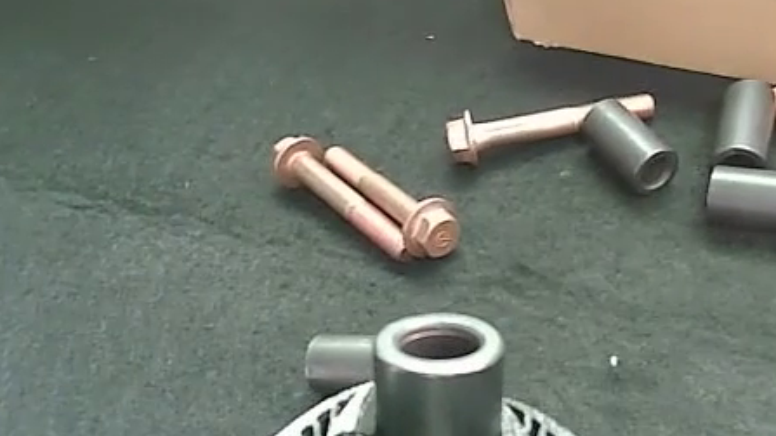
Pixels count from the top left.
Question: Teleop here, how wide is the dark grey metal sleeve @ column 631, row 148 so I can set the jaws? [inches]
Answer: I'd put it at 0.8 inches.

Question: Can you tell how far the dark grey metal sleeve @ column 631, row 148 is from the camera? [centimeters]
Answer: It's about 27.9 centimeters away.

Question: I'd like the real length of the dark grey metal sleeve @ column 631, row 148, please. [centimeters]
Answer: Approximately 3.9 centimeters.

